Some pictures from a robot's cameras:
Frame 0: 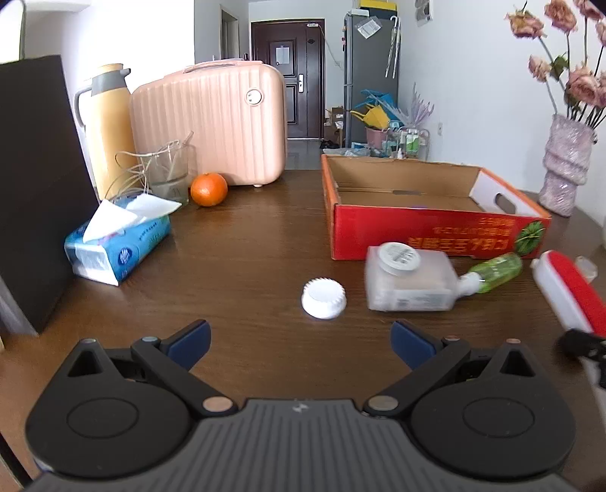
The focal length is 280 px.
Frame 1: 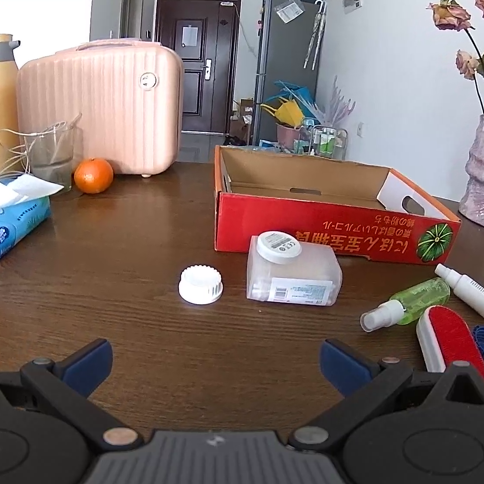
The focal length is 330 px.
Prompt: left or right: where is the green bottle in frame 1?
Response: right

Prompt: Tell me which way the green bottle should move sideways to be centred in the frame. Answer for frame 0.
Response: left

